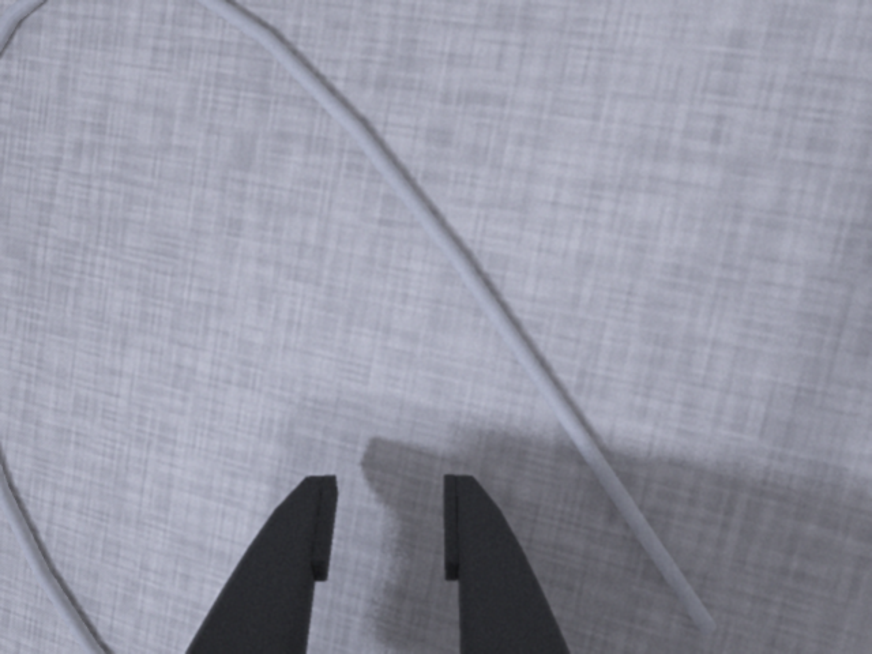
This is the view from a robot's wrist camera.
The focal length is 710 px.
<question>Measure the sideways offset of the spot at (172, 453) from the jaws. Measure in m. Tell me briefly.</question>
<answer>Just about 0.051m to the left.</answer>
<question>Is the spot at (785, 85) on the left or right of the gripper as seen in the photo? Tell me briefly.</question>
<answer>Right, as far as I can tell.</answer>
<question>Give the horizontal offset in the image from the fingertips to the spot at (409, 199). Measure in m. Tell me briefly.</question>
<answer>0.004m to the right or so.</answer>
